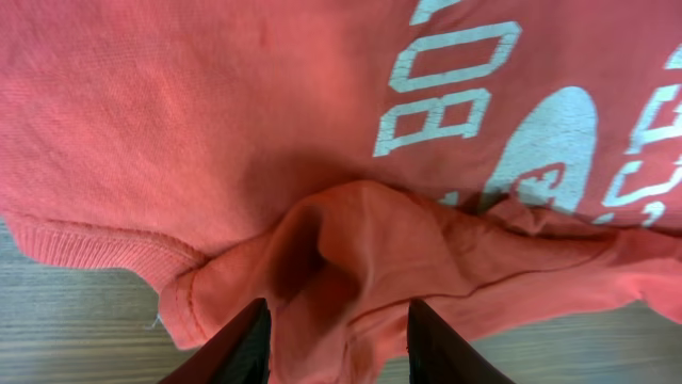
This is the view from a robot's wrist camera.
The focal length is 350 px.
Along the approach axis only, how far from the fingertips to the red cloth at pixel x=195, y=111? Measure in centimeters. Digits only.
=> 2.4
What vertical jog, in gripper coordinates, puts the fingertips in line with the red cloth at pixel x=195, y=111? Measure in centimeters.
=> up 5.1
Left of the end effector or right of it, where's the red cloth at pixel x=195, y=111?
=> left
